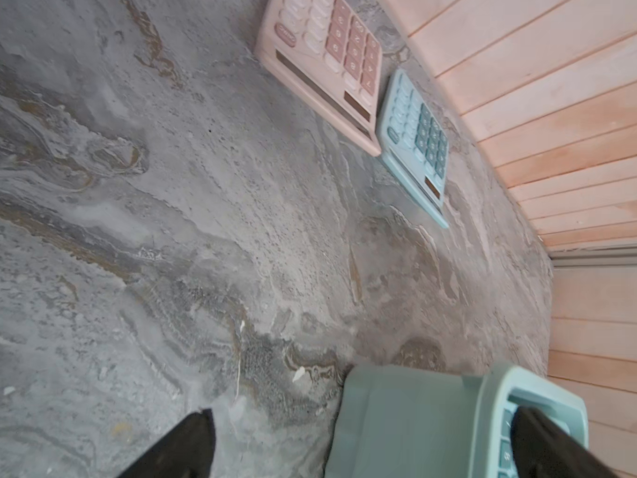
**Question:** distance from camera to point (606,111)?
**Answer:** 38.9 centimeters

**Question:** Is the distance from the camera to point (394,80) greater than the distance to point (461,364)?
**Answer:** no

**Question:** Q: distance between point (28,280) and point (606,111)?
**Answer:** 61.0 centimeters

